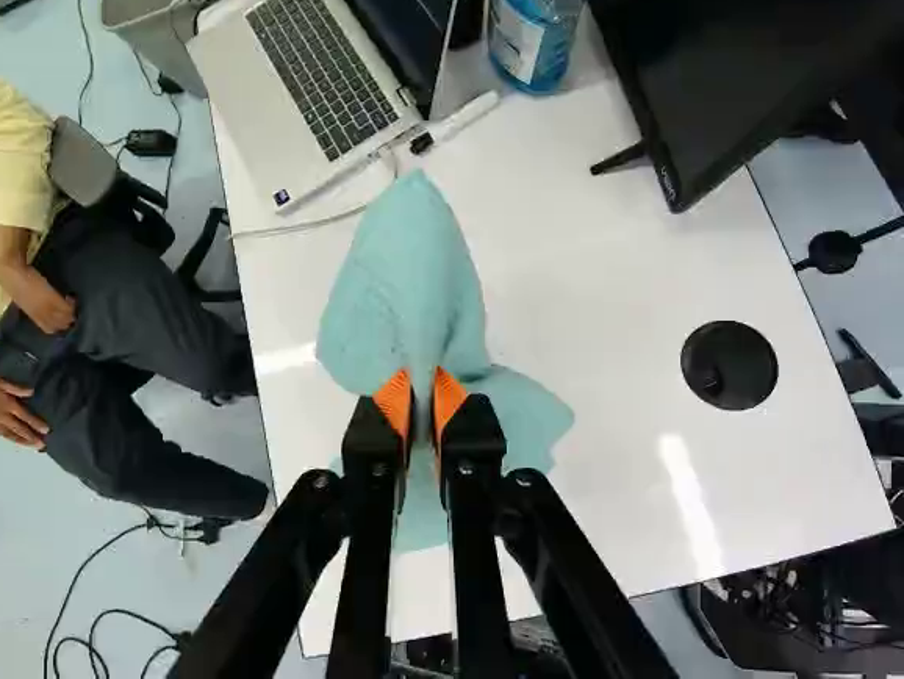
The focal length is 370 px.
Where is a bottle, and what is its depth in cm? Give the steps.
Pixel: (534, 22)
Endpoints: (489, 10), (581, 12)
Size in pixels = sqrt((581 - 489)^2 + (12 - 10)^2) = 92 px
True size: about 9.5 cm
Distance = focal length * true size / size in pixels = 370 * 9.5 / 92 = 38.2 cm
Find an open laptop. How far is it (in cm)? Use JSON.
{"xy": [304, 86], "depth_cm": 47.8}
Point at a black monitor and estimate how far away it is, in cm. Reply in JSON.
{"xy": [731, 38], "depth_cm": 24.5}
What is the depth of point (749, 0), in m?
0.223
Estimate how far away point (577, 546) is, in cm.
10.0
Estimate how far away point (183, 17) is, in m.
1.177
